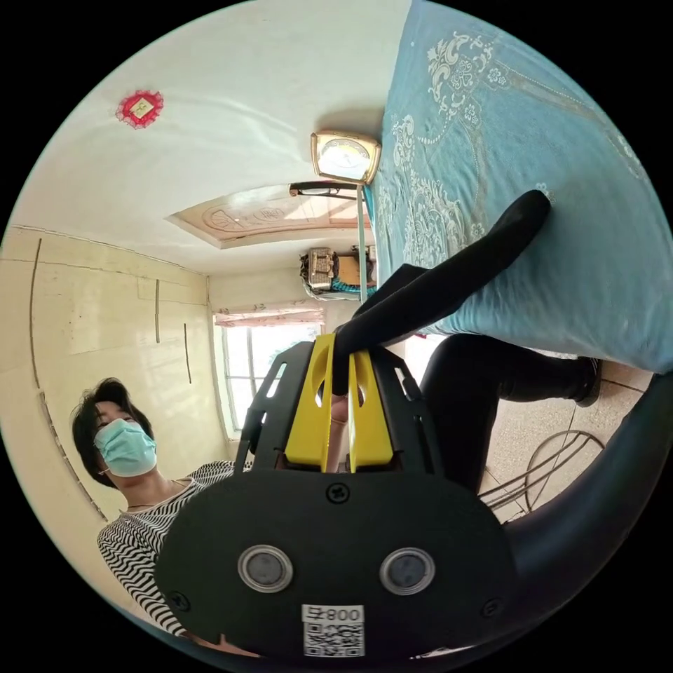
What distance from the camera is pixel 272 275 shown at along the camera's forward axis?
3.543m

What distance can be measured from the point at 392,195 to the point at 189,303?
3919 mm

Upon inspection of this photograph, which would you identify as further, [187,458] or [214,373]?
[214,373]

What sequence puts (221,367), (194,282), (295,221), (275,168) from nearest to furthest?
(275,168), (295,221), (194,282), (221,367)

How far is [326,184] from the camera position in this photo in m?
1.301

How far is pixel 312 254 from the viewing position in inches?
106.64

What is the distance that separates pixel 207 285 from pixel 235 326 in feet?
3.694

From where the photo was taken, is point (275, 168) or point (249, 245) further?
point (249, 245)

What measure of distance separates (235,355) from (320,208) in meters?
3.648

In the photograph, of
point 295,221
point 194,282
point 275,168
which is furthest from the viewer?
point 194,282

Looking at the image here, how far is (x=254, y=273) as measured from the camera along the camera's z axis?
11.605 ft

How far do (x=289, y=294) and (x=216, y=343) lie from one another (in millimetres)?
2052

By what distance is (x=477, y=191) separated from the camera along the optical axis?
0.863 feet

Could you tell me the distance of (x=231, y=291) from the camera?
11.872ft

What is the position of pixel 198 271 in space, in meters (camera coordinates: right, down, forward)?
(-2.796, -1.370, 3.157)

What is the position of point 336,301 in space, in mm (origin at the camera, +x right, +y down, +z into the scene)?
(-79, -730, 3535)

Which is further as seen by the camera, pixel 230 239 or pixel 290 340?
pixel 290 340

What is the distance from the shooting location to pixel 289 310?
362.3 cm

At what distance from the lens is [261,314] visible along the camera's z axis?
12.046 feet

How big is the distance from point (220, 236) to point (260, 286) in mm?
1448

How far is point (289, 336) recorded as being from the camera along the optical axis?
12.851 feet

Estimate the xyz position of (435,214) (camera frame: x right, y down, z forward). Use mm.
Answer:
(265, -351, 445)

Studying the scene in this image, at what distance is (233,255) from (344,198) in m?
2.098
